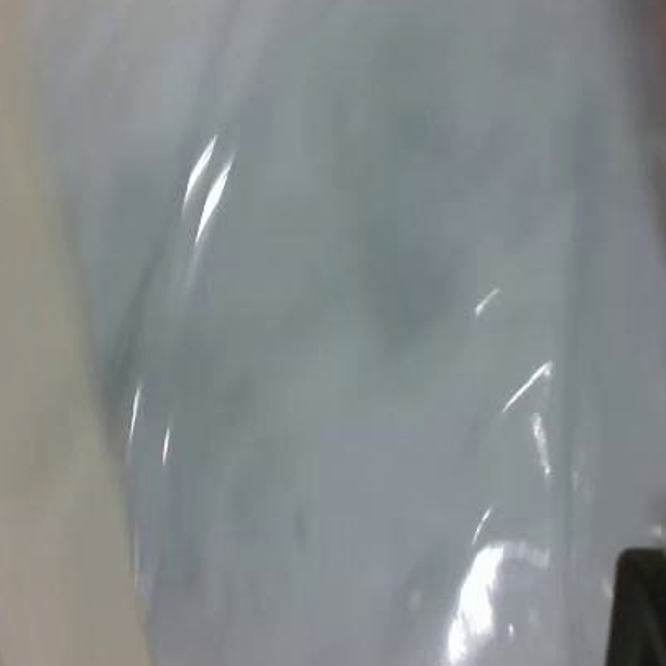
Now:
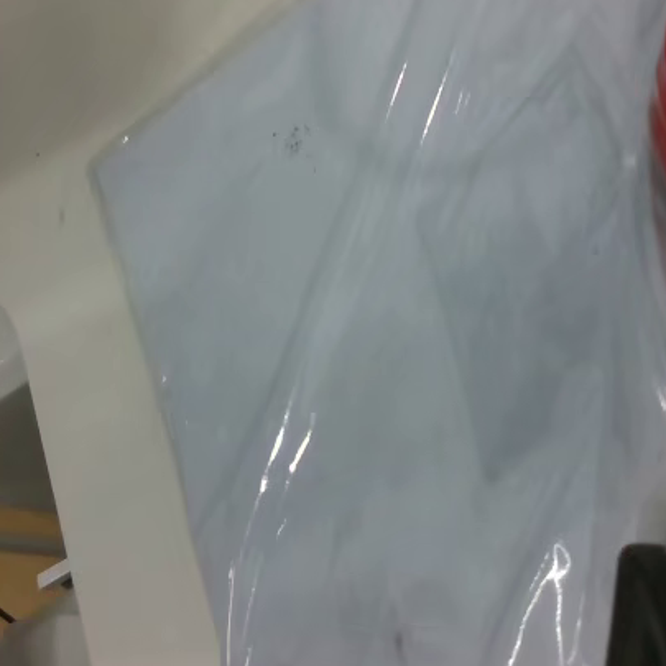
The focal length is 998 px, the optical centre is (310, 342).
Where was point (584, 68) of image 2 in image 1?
out of view
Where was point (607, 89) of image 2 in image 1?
out of view
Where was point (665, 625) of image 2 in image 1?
on the gripper
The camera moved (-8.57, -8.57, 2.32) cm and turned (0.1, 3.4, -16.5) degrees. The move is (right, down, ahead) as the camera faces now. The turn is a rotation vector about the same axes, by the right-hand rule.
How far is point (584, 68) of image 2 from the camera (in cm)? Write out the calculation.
Same point in image 1: out of view, so can't triangulate
Estimated depth ≈ 28.0 cm
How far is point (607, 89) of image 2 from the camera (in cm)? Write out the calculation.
Same point in image 1: out of view, so can't triangulate
Estimated depth ≈ 27.4 cm
